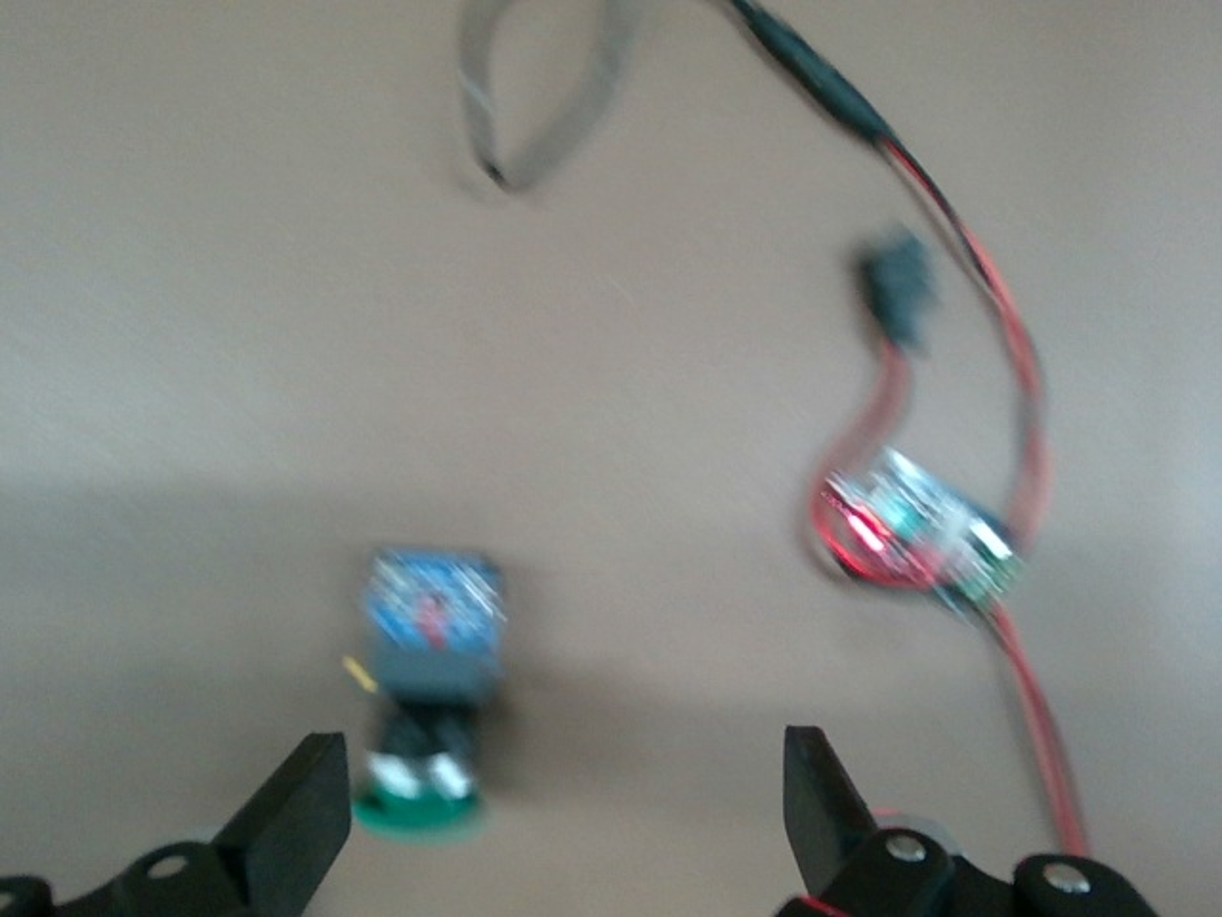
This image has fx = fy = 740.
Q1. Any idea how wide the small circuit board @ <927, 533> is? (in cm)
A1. 3.5 cm

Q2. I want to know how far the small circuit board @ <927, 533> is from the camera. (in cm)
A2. 24.5 cm

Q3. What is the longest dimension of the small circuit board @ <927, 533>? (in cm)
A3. 6.7 cm

